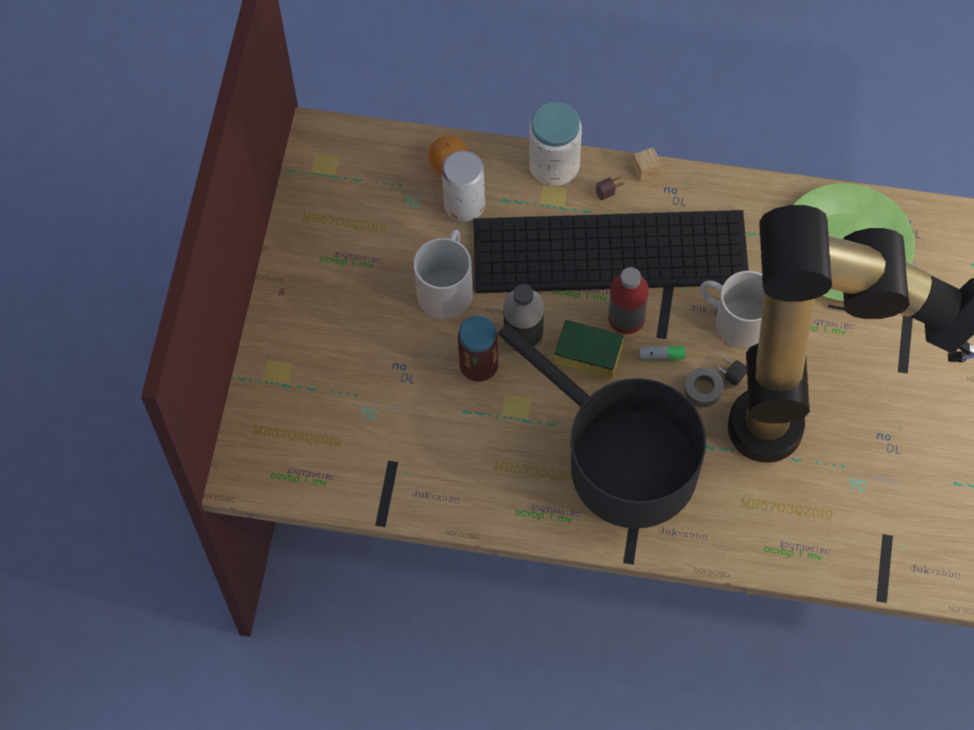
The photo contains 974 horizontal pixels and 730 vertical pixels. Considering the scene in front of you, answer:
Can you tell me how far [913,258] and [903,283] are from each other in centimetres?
54.5

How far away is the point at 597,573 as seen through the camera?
12.498 feet

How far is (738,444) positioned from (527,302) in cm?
38.7

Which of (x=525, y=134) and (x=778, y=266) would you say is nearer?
(x=778, y=266)

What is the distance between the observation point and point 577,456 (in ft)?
10.526

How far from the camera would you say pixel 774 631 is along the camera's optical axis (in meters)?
3.759

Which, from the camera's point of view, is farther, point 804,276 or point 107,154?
point 107,154

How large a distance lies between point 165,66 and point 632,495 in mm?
1617

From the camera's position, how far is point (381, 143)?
11.317 feet

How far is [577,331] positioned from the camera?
326.0 cm

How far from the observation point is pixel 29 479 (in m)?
3.904

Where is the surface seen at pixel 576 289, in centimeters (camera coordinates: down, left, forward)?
(-11.9, -14.2, 332.8)

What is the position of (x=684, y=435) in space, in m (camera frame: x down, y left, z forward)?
(0.109, -0.303, 3.219)

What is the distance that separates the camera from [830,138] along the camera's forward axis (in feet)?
13.718

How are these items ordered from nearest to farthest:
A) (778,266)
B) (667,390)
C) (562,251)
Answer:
1. (778,266)
2. (667,390)
3. (562,251)

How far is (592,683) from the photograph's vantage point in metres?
3.725

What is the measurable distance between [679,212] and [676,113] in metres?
0.882
